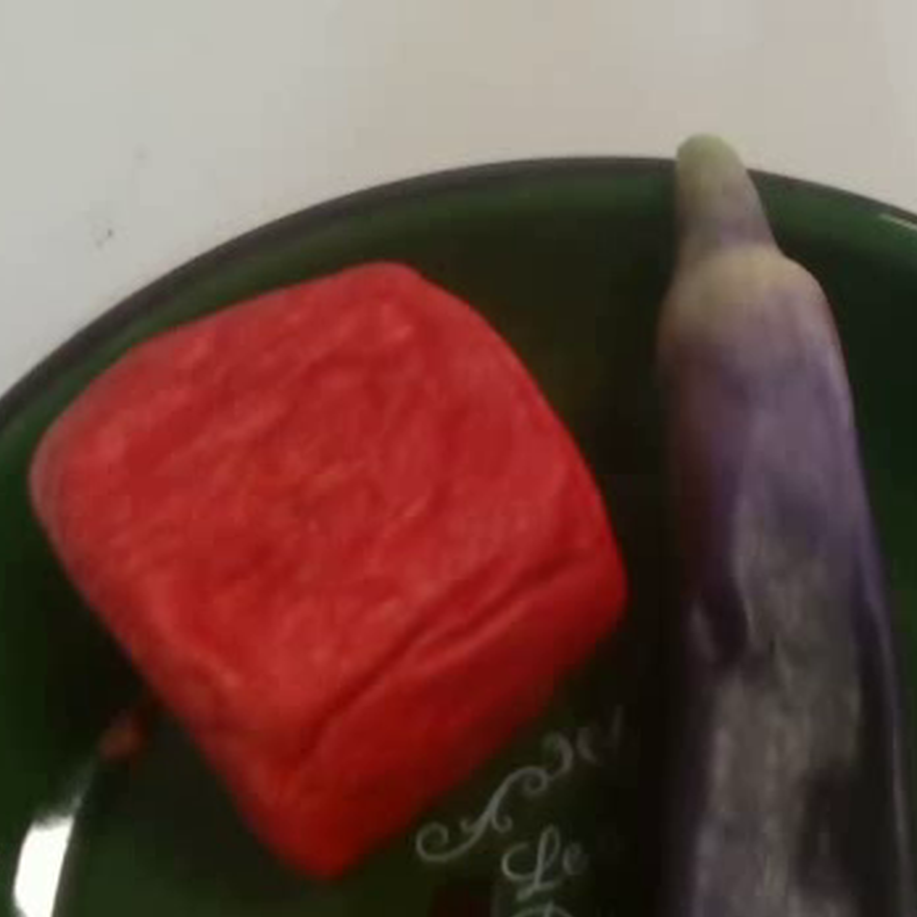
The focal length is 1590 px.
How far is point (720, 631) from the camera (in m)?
0.204
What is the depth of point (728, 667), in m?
0.203
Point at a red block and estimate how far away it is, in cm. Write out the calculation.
Pixel: (322, 501)
Edge pixels: (188, 325), (497, 745)
Span in pixels = √((497 − 188)² + (745 − 325)²) = 521 px
Real span ≈ 6.5 cm
Depth = focal length × real span / span in pixels = 1590 × 6.5 / 521 = 19.8 cm
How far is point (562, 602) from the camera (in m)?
0.195
